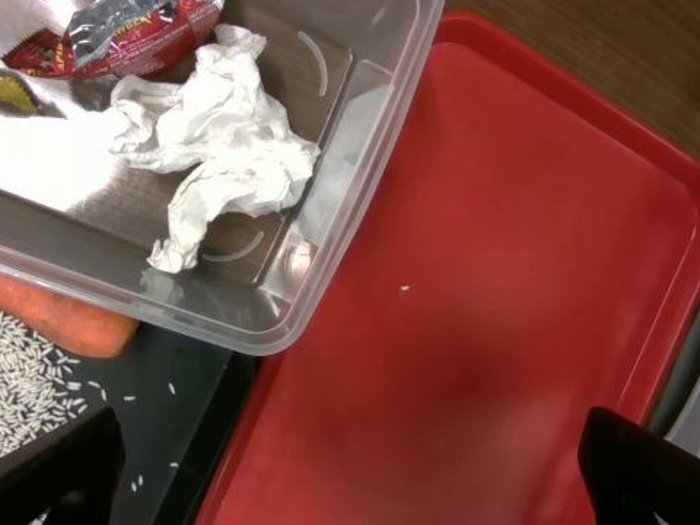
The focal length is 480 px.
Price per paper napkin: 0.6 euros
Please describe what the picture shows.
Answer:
The picture shows a clear plastic container holding crumpled white paper and wrappers, next to a red tray and a dark surface with scattered rice and an orange object resembling a carrot, with dark gripper fingers at the lower edges.
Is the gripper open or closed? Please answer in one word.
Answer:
Open
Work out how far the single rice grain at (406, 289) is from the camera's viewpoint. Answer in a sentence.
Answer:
In this image, the depth of the single rice grain at (406, 289) is roughly 315 mm.
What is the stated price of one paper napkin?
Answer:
0.6 euros
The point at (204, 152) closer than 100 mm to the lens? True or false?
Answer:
false
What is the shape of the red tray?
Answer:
Rectangular with rounded corners
